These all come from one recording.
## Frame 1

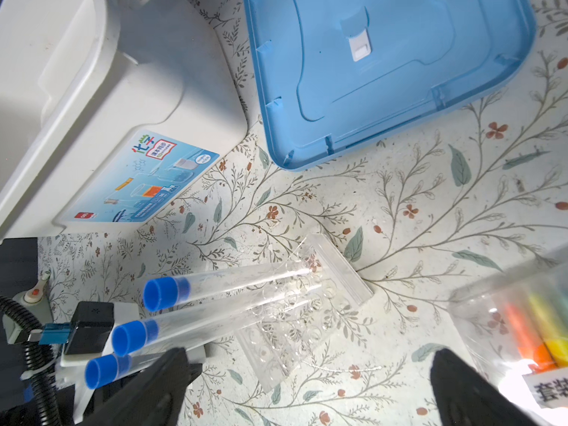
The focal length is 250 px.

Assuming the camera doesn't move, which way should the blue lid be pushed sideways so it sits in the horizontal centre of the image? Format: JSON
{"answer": "right"}
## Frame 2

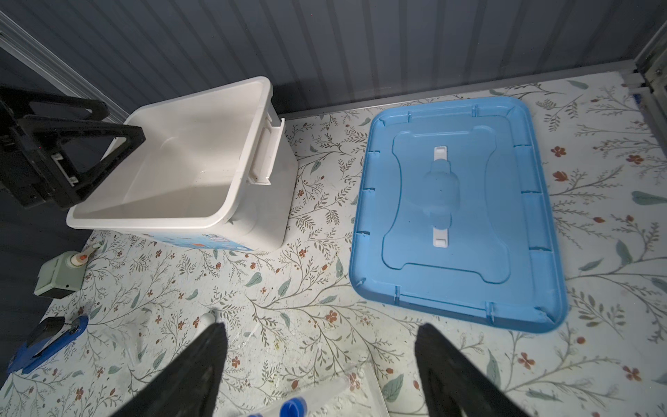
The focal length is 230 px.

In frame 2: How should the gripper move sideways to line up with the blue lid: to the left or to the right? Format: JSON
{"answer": "right"}
